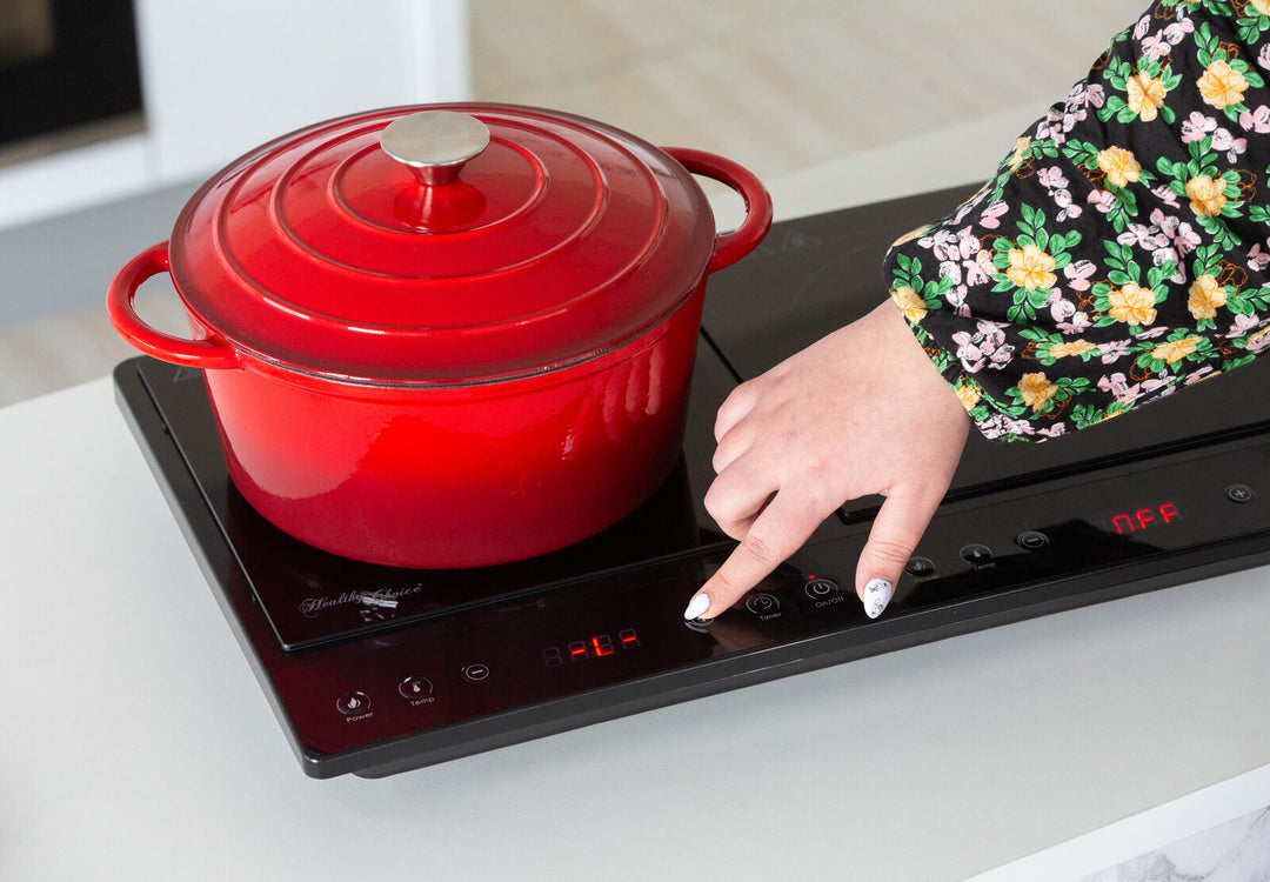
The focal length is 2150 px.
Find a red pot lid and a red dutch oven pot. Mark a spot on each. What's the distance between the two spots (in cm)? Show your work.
Red pot lid: at (441, 246), depth ≈ 100.3 cm
Red dutch oven pot: at (448, 323), depth ≈ 97.8 cm
Gap in the image plane ≈ 3.8 cm
Depth gap = 100.3 - 97.8 = 2.5 cm
Distance = √(gap in the image plane² + depth gap²) = √(3.8² + 2.5²) = 4.5 cm
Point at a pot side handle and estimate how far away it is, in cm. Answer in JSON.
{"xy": [149, 334], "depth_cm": 100.1}
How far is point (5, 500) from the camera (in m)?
1.170
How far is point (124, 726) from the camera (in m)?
1.040
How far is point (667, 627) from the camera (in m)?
1.041
